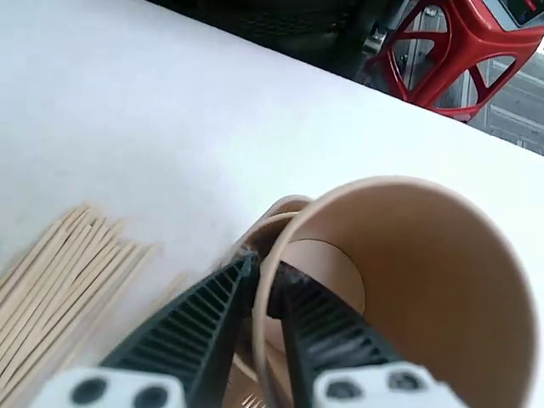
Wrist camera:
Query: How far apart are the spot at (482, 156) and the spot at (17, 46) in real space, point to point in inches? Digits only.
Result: 18.3
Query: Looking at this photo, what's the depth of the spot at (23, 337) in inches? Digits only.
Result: 10.9
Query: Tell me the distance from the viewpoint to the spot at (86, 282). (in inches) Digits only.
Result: 12.0
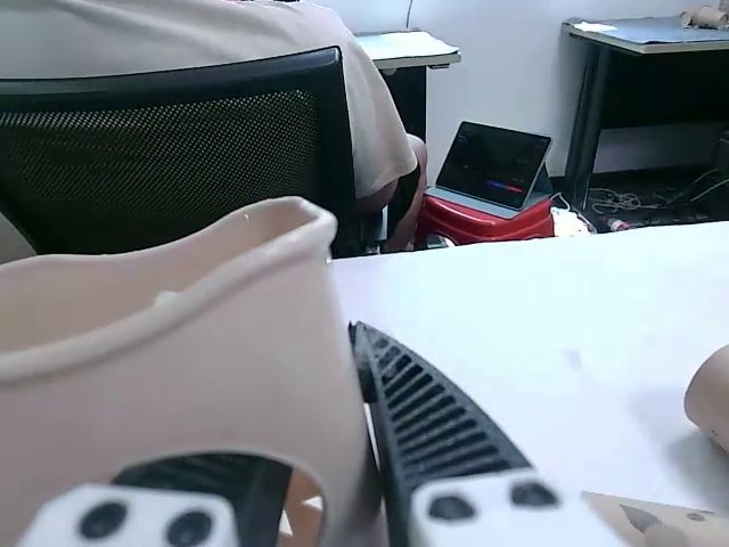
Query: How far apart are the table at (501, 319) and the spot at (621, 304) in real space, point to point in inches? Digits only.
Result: 3.5
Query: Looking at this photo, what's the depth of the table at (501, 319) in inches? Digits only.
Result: 15.0
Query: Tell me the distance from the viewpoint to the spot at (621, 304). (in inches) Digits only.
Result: 15.0
